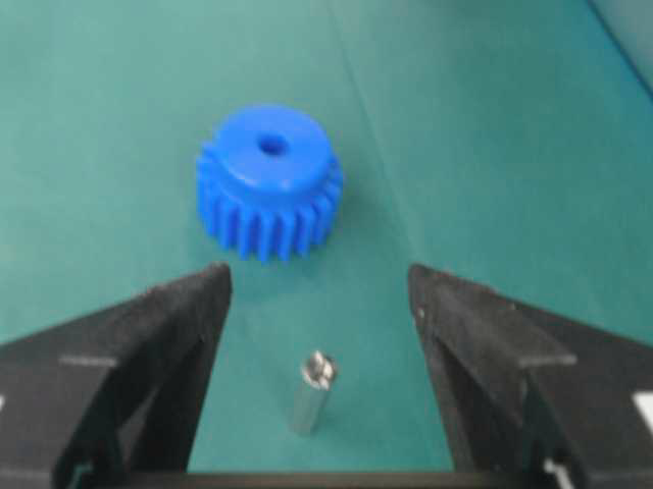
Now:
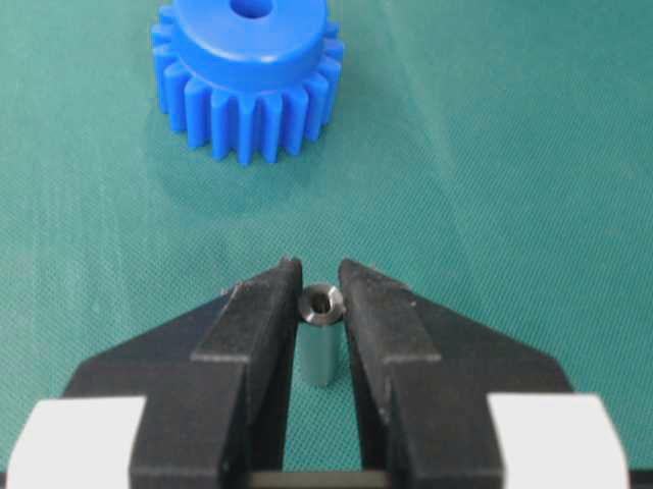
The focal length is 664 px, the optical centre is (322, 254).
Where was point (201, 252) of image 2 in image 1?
[228, 330]
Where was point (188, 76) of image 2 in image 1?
[222, 196]
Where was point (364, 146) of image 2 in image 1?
[359, 248]
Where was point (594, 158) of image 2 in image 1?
[545, 259]
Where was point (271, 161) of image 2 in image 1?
[284, 260]
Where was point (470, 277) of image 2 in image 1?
hidden
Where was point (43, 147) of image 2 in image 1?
[108, 247]
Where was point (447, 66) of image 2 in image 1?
[426, 186]
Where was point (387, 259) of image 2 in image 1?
[375, 337]
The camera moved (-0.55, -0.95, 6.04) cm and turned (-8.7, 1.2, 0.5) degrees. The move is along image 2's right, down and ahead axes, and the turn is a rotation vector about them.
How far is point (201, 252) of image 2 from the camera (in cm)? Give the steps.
Match in image 1: (228, 330)
Lens distortion: small
Corrected for the turn = (228, 330) rotated by (8.7, -1.2, -0.5) degrees = (215, 230)
Disparity in y = 230 - 252 = -22 px
Pixels from centre = 230 - 254 = -24 px
Depth = (focal length * move down - pixels from centre * move ahead) / disparity = (664 * (-0.95) - (-24) * 6.04) / (-22) = (-630.8 - (-144.96)) / (-22) = -485.84 / (-22) = 22.1 cm
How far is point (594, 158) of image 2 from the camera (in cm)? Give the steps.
Match in image 1: (545, 259)
Lens distortion: small
Corrected for the turn = (545, 259) rotated by (8.7, -1.2, -0.5) degrees = (531, 156)
Disparity in x = 531 - 594 = -63 px
Pixels from centre = 531 - 322 = 209 px
Depth = (focal length * move right - pixels from centre * move ahead) / disparity = (664 * (-0.55) - 209 * 6.04) / (-63) = (-365.2 - 1262.36) / (-63) = -1627.56 / (-63) = 25.8 cm
